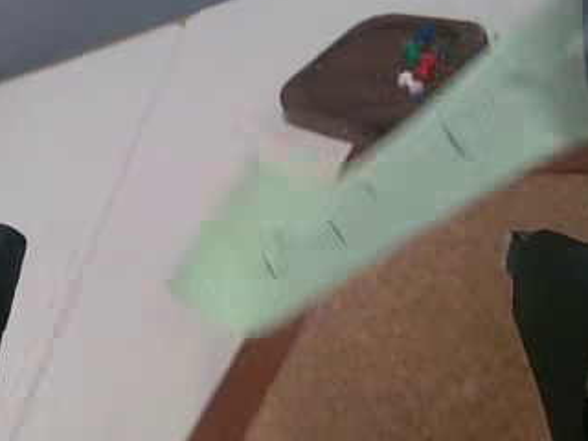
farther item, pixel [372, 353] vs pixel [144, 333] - pixel [144, 333]
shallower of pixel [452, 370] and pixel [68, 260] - pixel [452, 370]
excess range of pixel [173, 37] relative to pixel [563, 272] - 458mm
